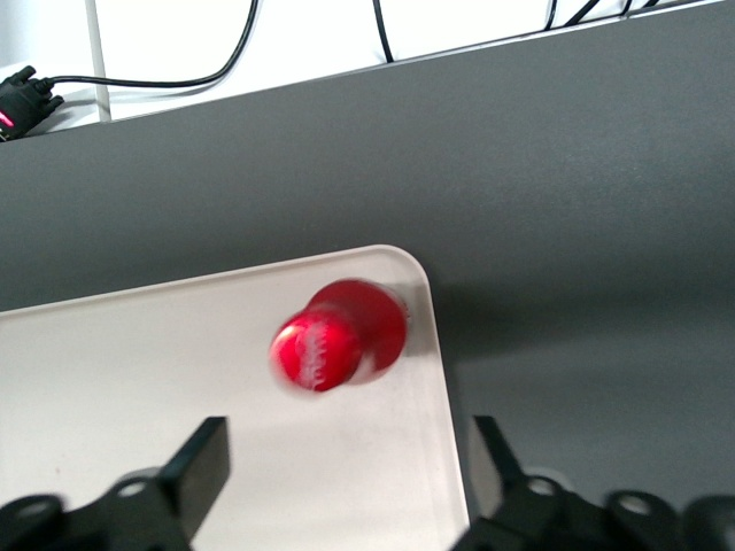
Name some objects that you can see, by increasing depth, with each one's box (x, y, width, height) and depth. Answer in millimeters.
1. red bottle: [270, 279, 138, 114]; 156 mm
2. white tray: [0, 246, 467, 305]; 328 mm

